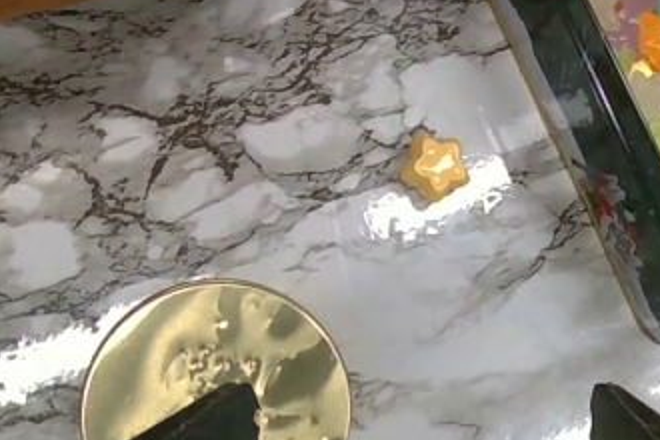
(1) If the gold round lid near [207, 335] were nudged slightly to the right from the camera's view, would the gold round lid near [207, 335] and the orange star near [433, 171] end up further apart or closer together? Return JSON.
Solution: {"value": "closer together"}
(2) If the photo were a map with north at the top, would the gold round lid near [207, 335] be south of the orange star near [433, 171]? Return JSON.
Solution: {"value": "yes"}
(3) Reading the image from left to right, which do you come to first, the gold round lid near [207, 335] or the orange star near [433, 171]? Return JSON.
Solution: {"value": "the gold round lid"}
